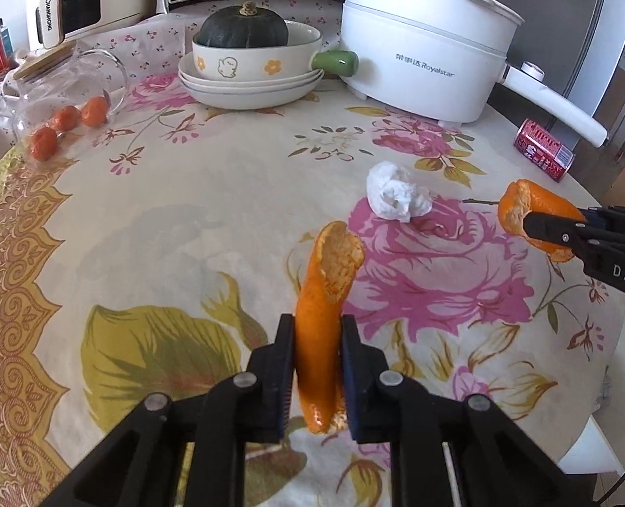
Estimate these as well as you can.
Operator: Could you work out the distance between the spot at (x=366, y=379) and the tabletop @ (x=187, y=217)?
Robot: Going straight from the spot at (x=366, y=379) to the tabletop @ (x=187, y=217) covers 17.2 cm.
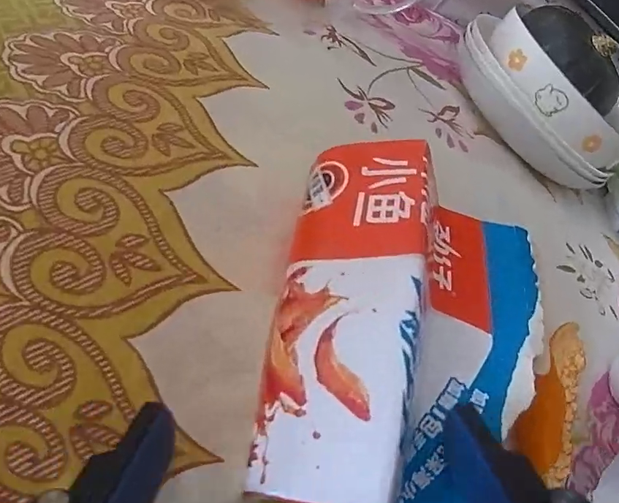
Operator: Could you work out the distance between the torn orange-and-blue bag @ (x=363, y=346) and the spot at (x=373, y=94)?
Robot: Going straight from the torn orange-and-blue bag @ (x=363, y=346) to the spot at (x=373, y=94) covers 20.2 cm.
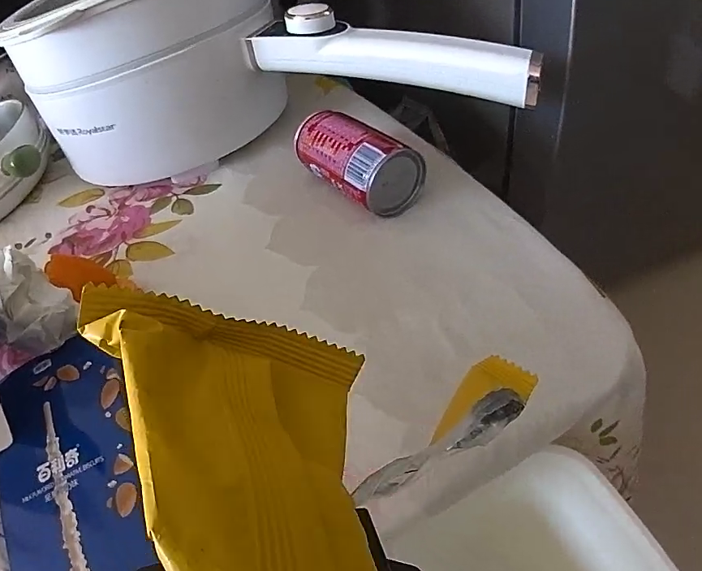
Operator: Could you work out the distance between the yellow wrapper @ (x=251, y=476) and the blue biscuit box @ (x=65, y=443)?
Robot: Going straight from the yellow wrapper @ (x=251, y=476) to the blue biscuit box @ (x=65, y=443) covers 19.2 cm.
